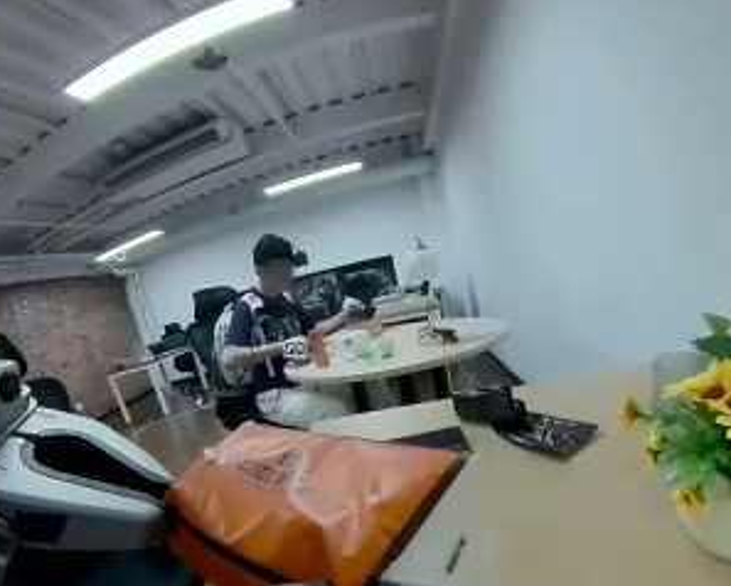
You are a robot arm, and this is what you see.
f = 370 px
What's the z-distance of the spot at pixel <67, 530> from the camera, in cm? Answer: ~11.7 cm
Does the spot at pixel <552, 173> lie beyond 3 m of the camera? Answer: No
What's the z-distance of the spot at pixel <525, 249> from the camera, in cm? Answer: ~226.6 cm
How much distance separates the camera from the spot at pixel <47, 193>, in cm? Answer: ~341.0 cm
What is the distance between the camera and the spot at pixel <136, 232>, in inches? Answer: ~202.7 in
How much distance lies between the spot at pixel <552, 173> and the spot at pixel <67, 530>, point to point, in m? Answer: ~1.992 m
